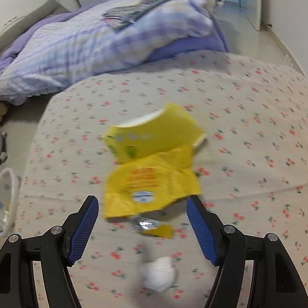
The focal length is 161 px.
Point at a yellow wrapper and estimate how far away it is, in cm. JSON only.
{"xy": [150, 182], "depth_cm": 17.9}
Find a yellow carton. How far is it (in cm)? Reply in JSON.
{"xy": [155, 132], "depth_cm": 17.4}
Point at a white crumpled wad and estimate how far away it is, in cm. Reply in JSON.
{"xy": [159, 273], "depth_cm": 13.7}
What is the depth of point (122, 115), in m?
0.278
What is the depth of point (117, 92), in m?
0.312
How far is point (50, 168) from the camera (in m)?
0.266
